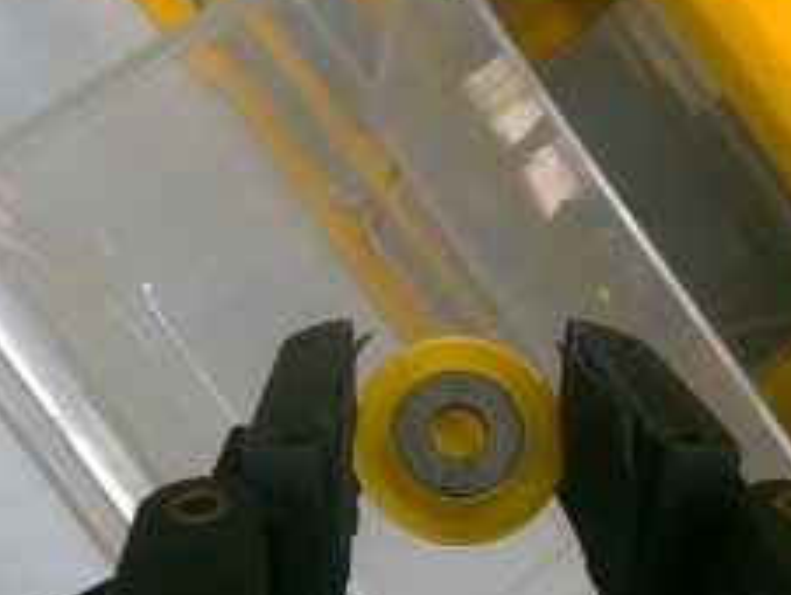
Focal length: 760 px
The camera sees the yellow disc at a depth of 9cm.
